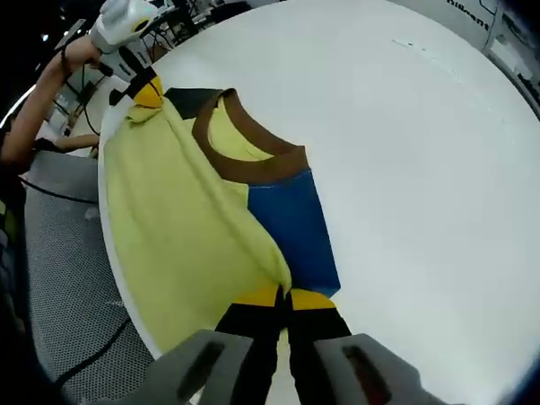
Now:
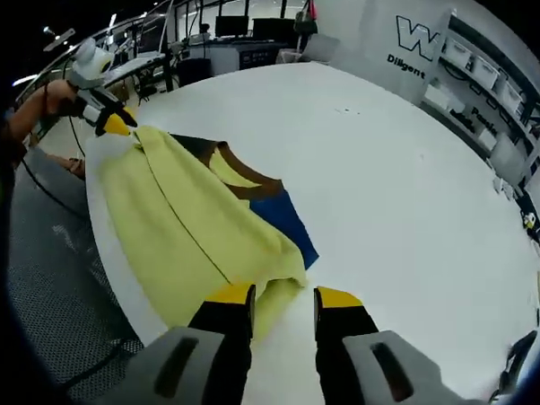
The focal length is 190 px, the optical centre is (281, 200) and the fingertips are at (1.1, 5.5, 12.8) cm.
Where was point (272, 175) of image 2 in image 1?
[292, 139]
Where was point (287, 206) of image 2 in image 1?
[307, 193]
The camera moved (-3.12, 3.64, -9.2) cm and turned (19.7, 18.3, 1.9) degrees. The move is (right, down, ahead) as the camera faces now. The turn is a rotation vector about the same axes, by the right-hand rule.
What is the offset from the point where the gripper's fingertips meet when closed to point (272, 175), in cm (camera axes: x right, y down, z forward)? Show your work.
Same point in image 1: (292, 139)
Lens distortion: small
Without the rotation = (292, 139) rotated by (-19.7, -18.3, -1.9) degrees = (230, 207)
Parallax in x = 230 − 272 = -42 px
Pixels from centre = 230 − 281 = -51 px
Depth = (focal length × move right − pixels from centre × move ahead) ÷ parallax = (190 × (-3.12) − (-51) × (-9.2)) ÷ (-42) = (-592.8 − 469.2) ÷ (-42) = -1062 ÷ (-42) = 25.3 cm
Right of the camera = (x − centre x) × depth ÷ focal length = (272 − 281) × 25.3 ÷ 190 = -1.2 cm
Down from the camera = (y − centre y) × depth ÷ focal length = (175 − 200) × 25.3 ÷ 190 = -3.3 cm
Offset = (right, down, depth) − fingertips = (-1.2, -3.3, 25.3) − (1.1, 5.5, 12.8) = (-2.3, -8.8, 12.5) cm
If I closed now, would that point be between the fingertips? no
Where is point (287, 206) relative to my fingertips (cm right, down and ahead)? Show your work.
Same point in image 1: (307, 193)
Lens distortion: small
Without the rotation = (307, 193) rotated by (-19.7, -18.3, -1.9) degrees = (246, 261)
Parallax in y = 261 − 206 = 55 px
Pixels from centre = 261 − 200 = 61 px
Depth = (focal length × move down − pixels from centre × move ahead) ÷ parallax = (190 × 3.64 − 61 × (-9.2)) ÷ 55 = (691.6 − (-561.2)) ÷ 55 = 1252.8 ÷ 55 = 22.8 cm
Right of the camera = (x − centre x) × depth ÷ focal length = (287 − 281) × 22.8 ÷ 190 = 0.7 cm
Down from the camera = (y − centre y) × depth ÷ focal length = (206 − 200) × 22.8 ÷ 190 = 0.7 cm
Offset = (right, down, depth) − fingertips = (0.7, 0.7, 22.8) − (1.1, 5.5, 12.8) = (-0.4, -4.8, 10.0) cm
If I closed now, would that point be between the fingertips? no
